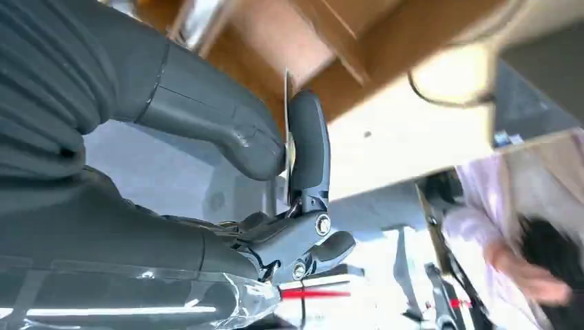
distance camera to point (258, 82) (centimeters) = 32.6
